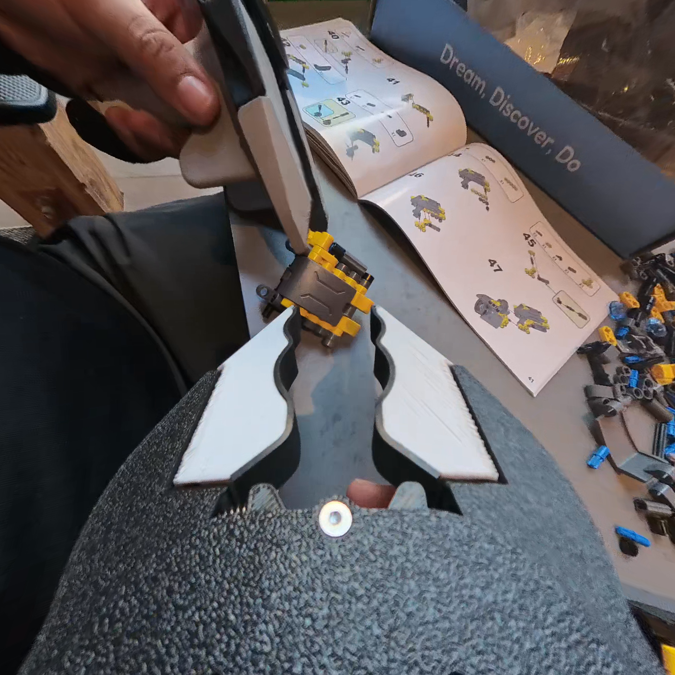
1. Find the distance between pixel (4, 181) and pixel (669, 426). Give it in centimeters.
Straight line: 114.7 centimeters.
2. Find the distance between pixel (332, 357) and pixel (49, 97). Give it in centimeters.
Straight line: 31.4 centimeters.
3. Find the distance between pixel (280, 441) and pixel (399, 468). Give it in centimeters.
Straight line: 3.0 centimeters.
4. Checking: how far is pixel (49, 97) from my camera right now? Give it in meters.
0.229 meters.
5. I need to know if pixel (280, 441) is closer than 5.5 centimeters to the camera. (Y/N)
N
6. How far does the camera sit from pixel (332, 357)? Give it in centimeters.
Depth: 16.9 centimeters.
